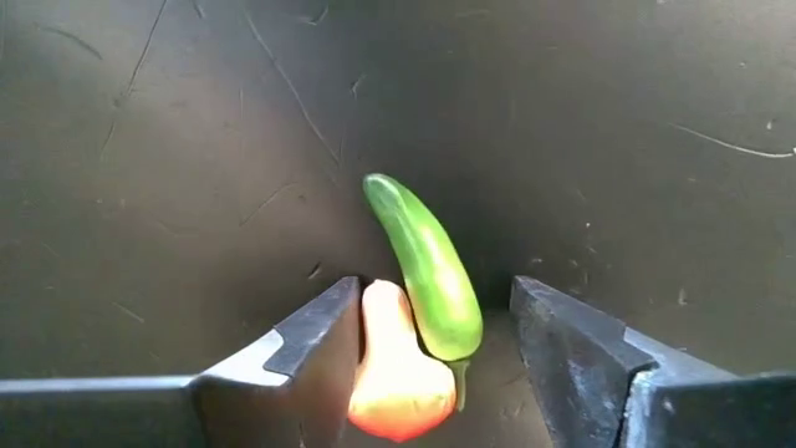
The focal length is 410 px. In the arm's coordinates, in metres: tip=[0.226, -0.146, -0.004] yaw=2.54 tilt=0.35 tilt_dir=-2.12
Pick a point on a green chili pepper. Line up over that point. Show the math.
Green chili pepper: at (423, 264)
Going straight down, the gripper lands at: (442, 295)
Error right in the picture ~ -0.005 m
Error up in the picture ~ 0.009 m
Picture right, in the arm's axes = (cos(yaw), sin(yaw)) = (cos(2.54), sin(2.54)) = (-0.824, 0.566)
Picture up, in the arm's axes = (-sin(yaw), cos(yaw)) = (-0.566, -0.824)
Move = error right * picture right + error up * picture up = -0.005 * (-0.824, 0.566) + 0.009 * (-0.566, -0.824) = (-0.001, -0.010) m
Goal = tip + move = (0.226, -0.146) + (-0.001, -0.010) = (0.225, -0.156) m
Distance to move = sqrt((-0.001)**2 + (-0.010)**2) = 0.010 m
Lined up before moving (within 0.02 m)? 0.010 < 0.02, so yes
